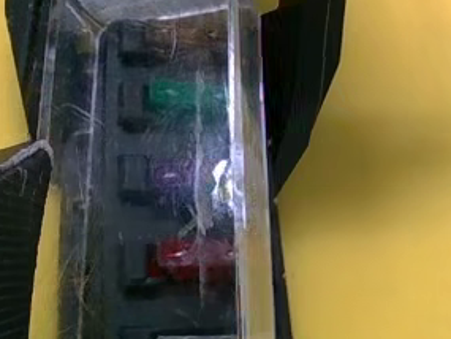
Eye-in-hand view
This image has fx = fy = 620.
If pixel rows were numbered from the bottom of the photo upward, which of the green fuse located at x=168, y=95 or the red fuse located at x=182, y=259 would sit on a higher-numbered row?
the green fuse
Rotate this image 180 degrees: would the red fuse located at x=182, y=259 then appear higher than the green fuse located at x=168, y=95?
yes
